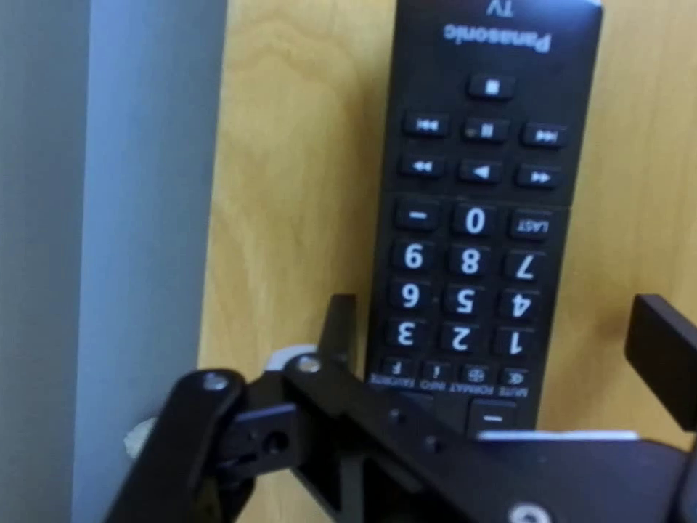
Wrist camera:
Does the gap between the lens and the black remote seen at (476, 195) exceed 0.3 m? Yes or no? No.
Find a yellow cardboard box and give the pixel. I can't tell, because I don't see any yellow cardboard box.
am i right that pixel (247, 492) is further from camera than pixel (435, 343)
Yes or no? No.
